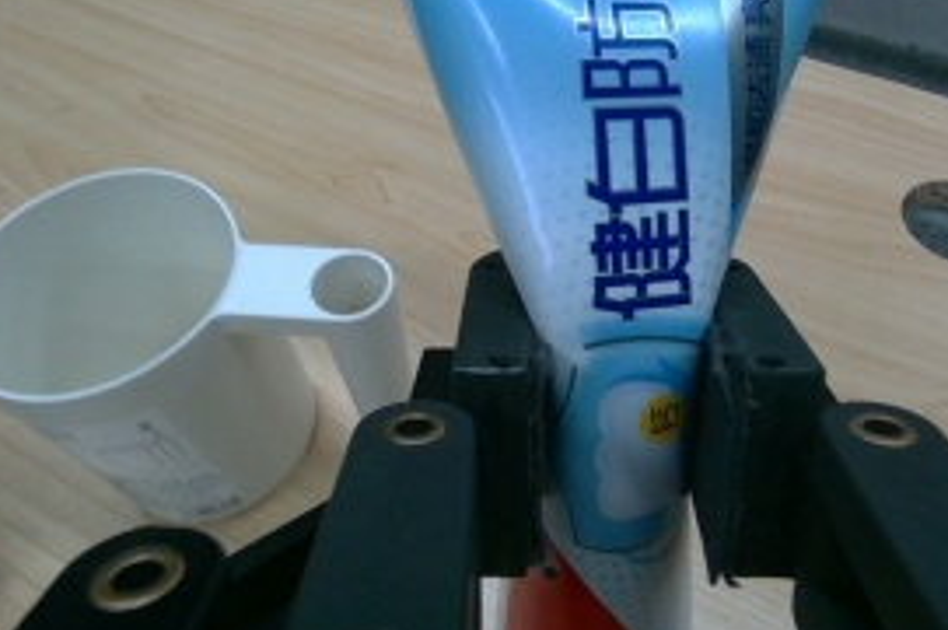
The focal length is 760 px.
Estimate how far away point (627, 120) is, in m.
0.076
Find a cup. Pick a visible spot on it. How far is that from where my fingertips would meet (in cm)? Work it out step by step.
Where the fingertips would meet: pixel (601, 303), depth ≈ 11.2 cm
Cup: pixel (106, 337), depth ≈ 24.7 cm
Ahead = object depth − fingertip depth = 24.7 − 11.2 = 13.5 cm
Right of the fingertips ≈ -15.0 cm
Down from the fingertips ≈ 1.9 cm
Distance = √(ahead² + right² + down²) = √(13.5² + (-15.0)² + 1.9²) = 20.3 cm
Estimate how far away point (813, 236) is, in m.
0.330
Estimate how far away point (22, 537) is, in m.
0.257
